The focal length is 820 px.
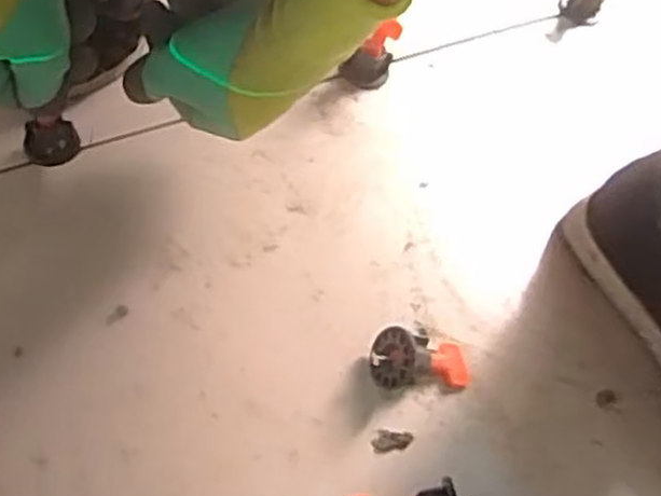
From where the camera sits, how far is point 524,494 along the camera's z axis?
468 millimetres

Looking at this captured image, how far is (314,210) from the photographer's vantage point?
53.2cm

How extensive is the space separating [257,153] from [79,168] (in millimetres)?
115

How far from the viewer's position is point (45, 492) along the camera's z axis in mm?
391

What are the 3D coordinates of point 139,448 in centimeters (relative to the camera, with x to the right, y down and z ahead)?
(-10.0, 10.5, 41.6)

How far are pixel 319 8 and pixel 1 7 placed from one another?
0.151 m

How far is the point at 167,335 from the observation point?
453mm

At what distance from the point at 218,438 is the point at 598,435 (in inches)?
8.46

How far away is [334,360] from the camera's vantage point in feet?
1.578

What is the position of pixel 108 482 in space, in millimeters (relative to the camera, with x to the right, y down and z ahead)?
(-114, 120, 403)

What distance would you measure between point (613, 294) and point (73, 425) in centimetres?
32.8

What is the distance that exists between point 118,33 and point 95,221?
12.6 cm

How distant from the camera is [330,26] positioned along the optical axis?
0.389 meters

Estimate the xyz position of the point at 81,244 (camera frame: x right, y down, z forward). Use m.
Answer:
(-0.149, -0.003, 0.473)

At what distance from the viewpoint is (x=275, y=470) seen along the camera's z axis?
43.3 centimetres

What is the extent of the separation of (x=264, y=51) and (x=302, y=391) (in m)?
0.186

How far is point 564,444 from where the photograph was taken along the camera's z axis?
1.613 ft

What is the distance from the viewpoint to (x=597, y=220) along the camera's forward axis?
0.544 meters
